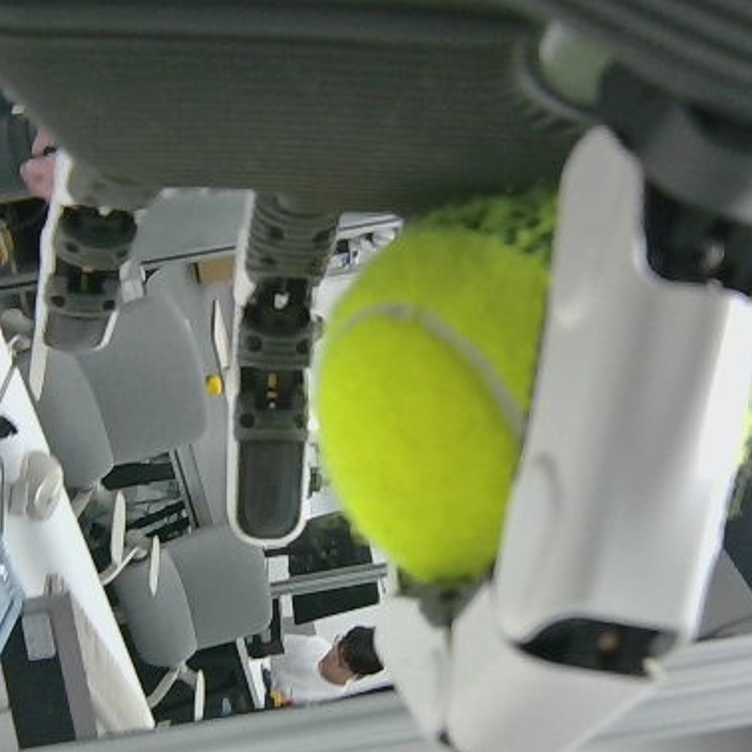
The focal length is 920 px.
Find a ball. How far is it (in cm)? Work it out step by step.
Position in the image: (430, 432)
Edge pixels: (396, 567), (450, 207)
Span in the image = sqrt((450 - 396)^2 + (567 - 207)^2) = 364 px
Real span ≈ 4.4 cm
Distance = focal length * real span / span in the image = 920 * 4.4 / 364 = 11.1 cm
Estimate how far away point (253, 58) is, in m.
0.084
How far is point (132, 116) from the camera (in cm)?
9.4
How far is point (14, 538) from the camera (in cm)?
116.0
